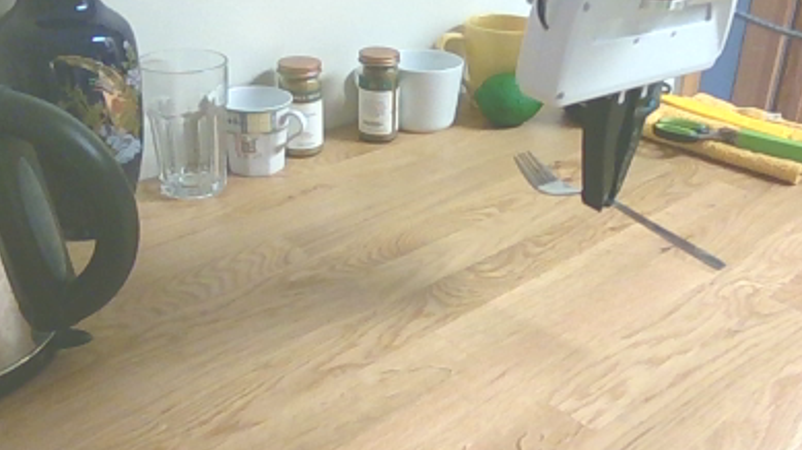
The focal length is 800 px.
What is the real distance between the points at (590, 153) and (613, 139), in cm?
2.4
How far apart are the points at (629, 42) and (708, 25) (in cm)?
9.6
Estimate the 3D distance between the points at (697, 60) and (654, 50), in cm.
6.2
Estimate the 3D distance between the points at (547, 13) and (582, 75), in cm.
4.8
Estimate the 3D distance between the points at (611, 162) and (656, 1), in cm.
12.3
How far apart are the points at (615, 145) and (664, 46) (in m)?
0.078
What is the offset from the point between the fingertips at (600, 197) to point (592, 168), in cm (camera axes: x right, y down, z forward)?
-1.0, -2.2, -1.7
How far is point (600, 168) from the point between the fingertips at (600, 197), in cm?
3.3
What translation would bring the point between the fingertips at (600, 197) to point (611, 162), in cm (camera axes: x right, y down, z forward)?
0.1, -2.6, -2.9
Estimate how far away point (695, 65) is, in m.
0.606
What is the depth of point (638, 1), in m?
0.526
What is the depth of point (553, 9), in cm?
49.4
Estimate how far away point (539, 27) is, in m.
0.503
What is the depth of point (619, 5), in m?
0.515
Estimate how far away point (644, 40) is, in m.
0.548
